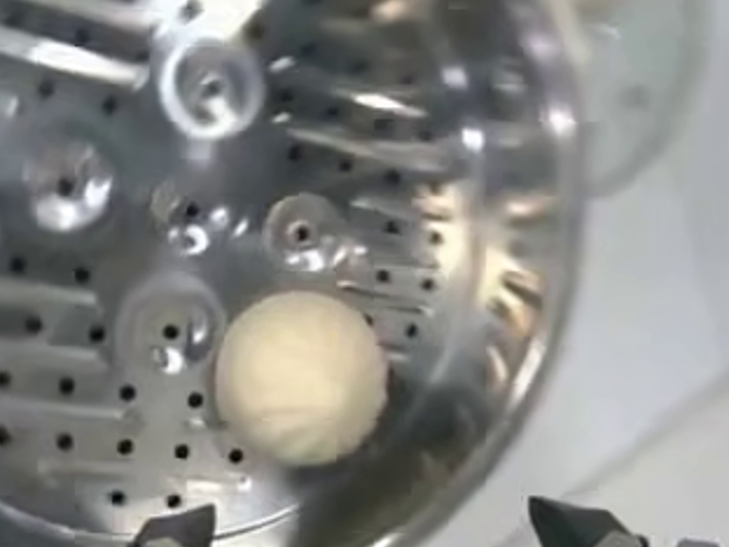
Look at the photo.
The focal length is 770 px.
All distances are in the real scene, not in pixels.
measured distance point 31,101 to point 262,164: 9.5 centimeters.
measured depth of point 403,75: 36.7 centimeters.
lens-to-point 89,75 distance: 30.8 centimeters.
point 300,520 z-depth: 32.7 centimeters.
